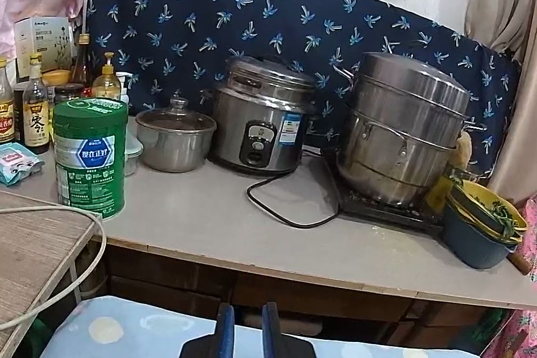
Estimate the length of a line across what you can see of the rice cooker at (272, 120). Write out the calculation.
Actual size ≈ 22.9 cm
Endpoints: (213, 102), (306, 131)
Size in pixels = sqrt((306 - 213)^2 + (131 - 102)^2) = 97 px
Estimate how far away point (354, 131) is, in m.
0.68
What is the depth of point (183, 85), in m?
0.96
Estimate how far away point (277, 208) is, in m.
0.67
